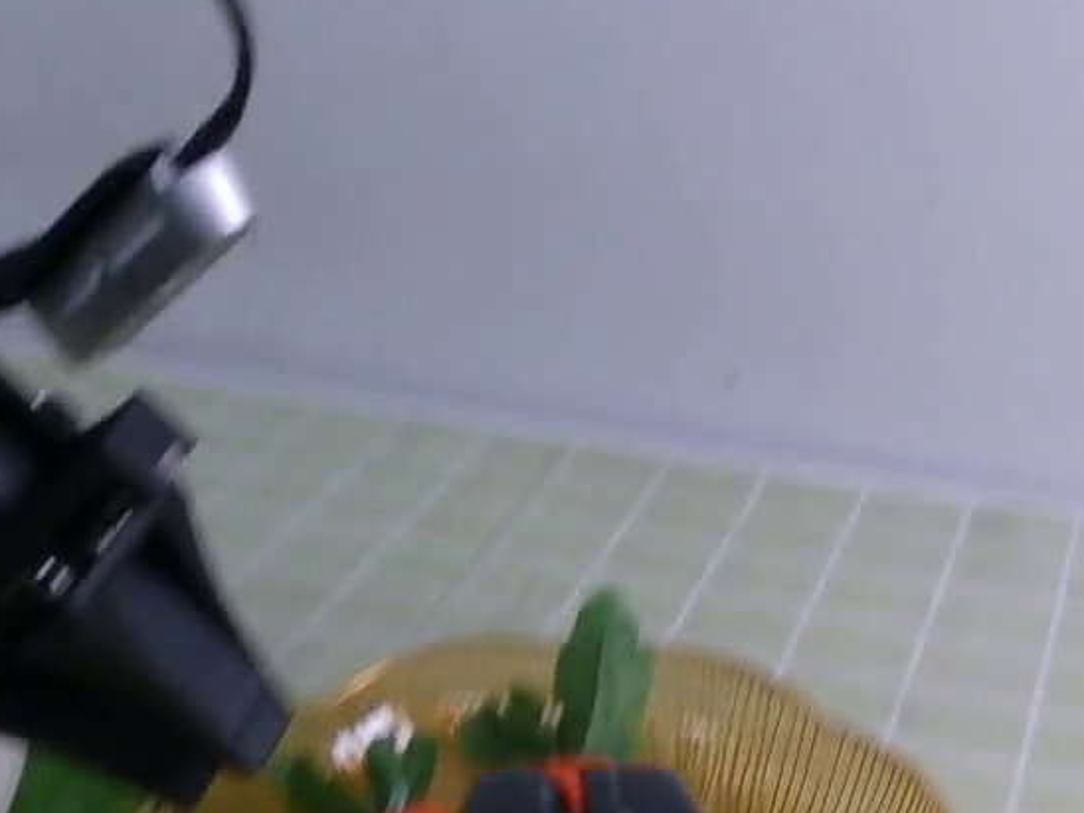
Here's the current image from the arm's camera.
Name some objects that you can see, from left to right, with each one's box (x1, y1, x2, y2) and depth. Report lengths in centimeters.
- green vegetable: [457, 686, 558, 769]; 61.5 cm
- green vegetable: [554, 589, 655, 762]; 61.4 cm

